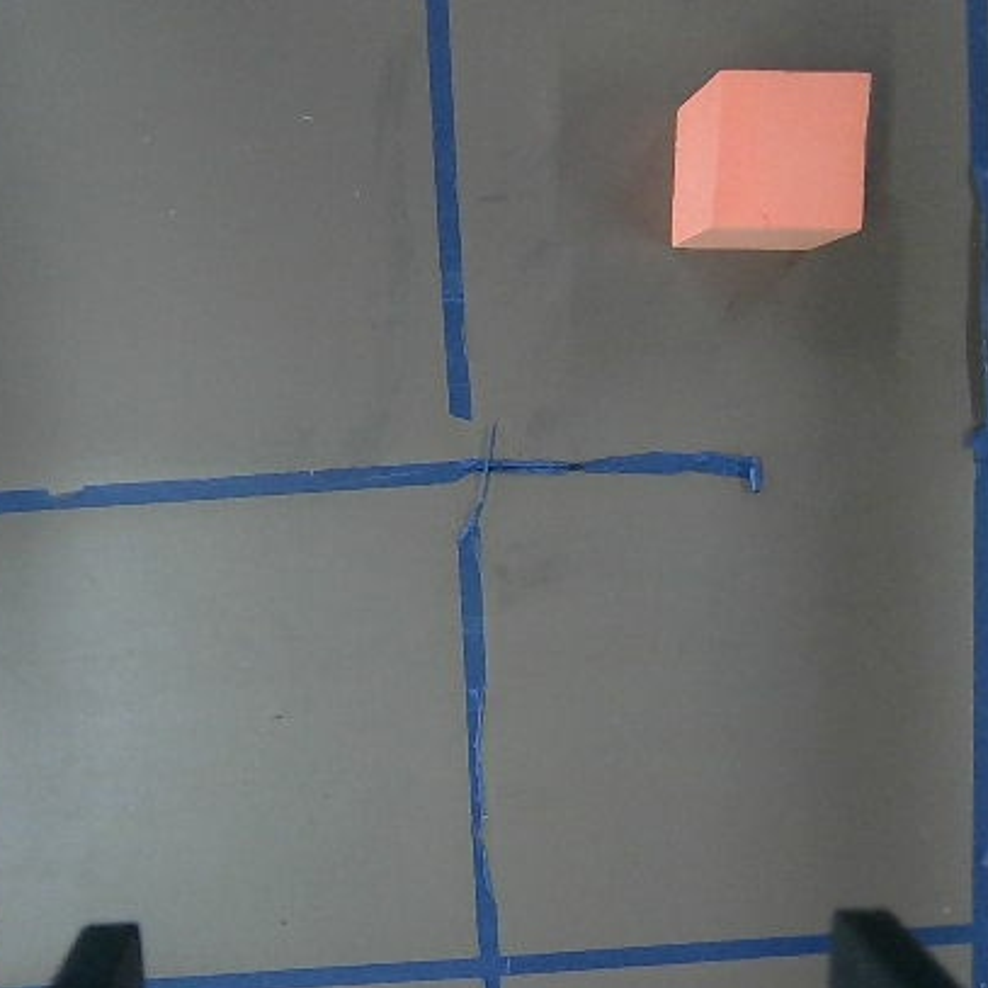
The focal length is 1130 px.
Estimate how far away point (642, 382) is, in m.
0.51
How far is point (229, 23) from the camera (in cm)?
48.9
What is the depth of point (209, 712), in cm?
52.6
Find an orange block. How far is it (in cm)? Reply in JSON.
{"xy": [775, 159], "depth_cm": 43.7}
